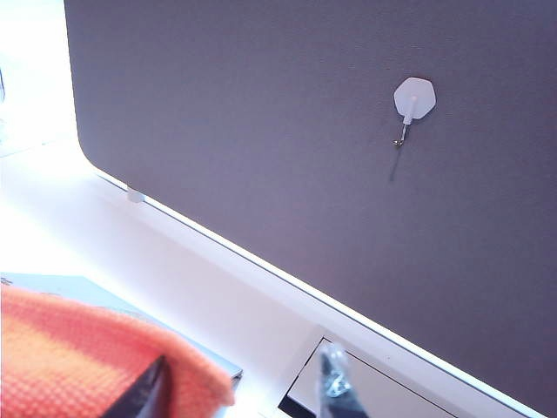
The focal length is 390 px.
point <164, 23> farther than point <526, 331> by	5.6 cm.
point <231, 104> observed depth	39.2 cm.
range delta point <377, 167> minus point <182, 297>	-8.2 cm.
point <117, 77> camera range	45.8 cm.
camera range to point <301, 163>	37.8 cm.
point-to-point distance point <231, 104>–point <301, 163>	9.1 cm.
